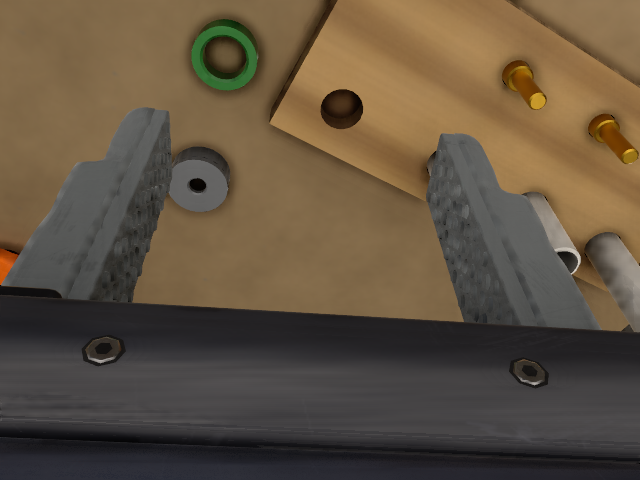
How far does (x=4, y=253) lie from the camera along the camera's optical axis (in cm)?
44.1

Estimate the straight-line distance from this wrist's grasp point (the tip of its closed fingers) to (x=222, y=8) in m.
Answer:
0.237

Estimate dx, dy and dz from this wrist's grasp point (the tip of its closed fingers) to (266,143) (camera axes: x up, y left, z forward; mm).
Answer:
(43, 32, 252)

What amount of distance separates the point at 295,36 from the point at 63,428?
1.123ft

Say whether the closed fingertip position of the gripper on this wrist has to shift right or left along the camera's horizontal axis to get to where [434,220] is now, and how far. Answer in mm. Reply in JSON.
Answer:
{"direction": "right", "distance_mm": 34}

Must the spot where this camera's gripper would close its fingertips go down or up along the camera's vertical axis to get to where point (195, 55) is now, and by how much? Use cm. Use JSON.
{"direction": "up", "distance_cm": 8.7}

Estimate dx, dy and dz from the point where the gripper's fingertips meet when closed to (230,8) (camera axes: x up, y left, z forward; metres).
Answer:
(0.114, 0.049, 0.200)

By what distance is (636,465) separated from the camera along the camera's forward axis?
0.066m

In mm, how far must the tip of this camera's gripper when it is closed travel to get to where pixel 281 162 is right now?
264

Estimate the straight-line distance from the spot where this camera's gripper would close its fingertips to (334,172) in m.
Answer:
0.268

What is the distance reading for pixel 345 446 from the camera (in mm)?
65

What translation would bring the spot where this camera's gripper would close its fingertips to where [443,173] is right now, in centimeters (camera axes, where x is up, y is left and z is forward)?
(-0.6, -3.5, -1.1)

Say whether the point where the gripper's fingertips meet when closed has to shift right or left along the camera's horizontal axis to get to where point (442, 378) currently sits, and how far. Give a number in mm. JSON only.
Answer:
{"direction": "right", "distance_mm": 19}

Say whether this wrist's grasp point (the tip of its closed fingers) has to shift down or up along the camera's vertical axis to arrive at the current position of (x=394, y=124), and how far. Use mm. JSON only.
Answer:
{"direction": "up", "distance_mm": 50}

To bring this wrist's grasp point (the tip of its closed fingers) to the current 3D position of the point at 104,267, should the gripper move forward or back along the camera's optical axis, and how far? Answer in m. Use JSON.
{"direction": "back", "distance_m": 0.059}

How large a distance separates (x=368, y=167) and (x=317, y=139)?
39 millimetres

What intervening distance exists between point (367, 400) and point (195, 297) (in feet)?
1.437

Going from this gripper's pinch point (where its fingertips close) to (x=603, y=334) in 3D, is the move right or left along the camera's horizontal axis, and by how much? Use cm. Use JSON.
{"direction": "right", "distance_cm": 4.2}

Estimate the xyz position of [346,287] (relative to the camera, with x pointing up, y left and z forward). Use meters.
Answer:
(-0.038, -0.021, 0.490)

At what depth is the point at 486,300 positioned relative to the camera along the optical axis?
0.115 m
